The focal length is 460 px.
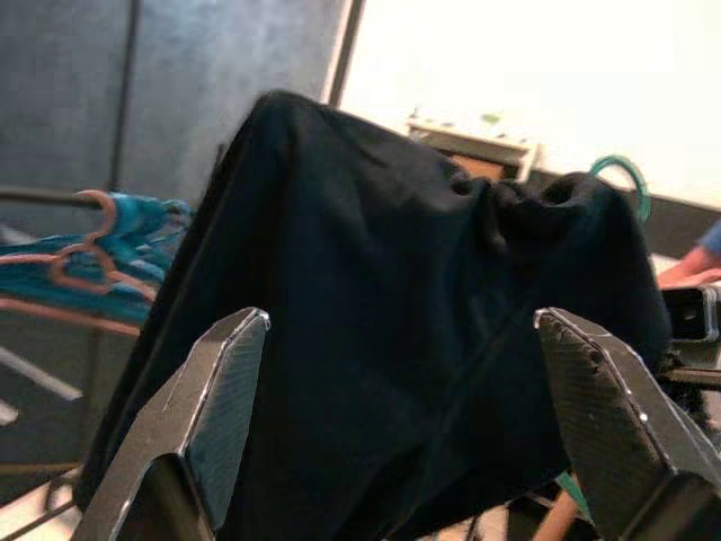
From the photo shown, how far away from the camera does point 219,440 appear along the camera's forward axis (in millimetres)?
78

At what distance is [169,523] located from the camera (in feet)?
0.225

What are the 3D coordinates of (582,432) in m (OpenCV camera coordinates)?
(0.042, 0.031, 0.088)

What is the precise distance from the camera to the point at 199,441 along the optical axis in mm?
70

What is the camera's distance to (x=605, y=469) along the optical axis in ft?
0.262

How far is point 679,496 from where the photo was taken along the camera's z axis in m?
0.065

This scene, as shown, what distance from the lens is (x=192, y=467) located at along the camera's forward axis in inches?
2.66

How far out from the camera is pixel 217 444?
0.254ft

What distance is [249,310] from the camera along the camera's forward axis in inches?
4.06

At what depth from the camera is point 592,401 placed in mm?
85

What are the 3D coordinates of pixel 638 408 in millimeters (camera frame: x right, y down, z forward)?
(44, 22, 73)

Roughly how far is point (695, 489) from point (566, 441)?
3.3 centimetres

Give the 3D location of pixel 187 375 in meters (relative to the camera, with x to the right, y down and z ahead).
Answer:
(-0.031, 0.018, 0.079)

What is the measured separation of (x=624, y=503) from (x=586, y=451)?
0.043ft
